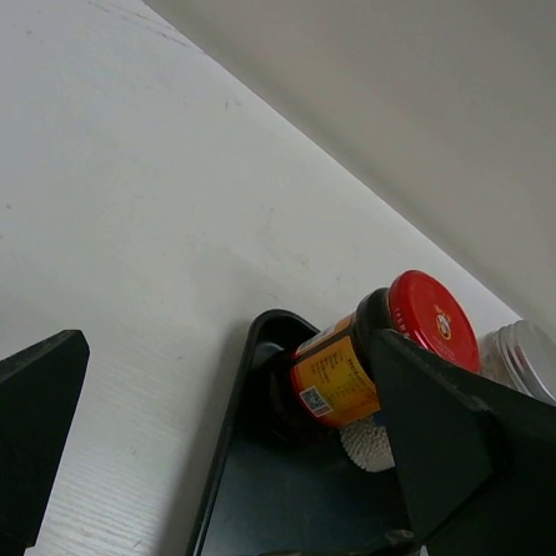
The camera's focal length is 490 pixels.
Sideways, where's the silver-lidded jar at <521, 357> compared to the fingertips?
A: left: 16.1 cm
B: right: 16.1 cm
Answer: B
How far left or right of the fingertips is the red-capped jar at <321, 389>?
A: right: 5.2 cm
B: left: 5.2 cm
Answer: A
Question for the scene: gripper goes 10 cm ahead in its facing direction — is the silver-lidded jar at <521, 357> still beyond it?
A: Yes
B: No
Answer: B
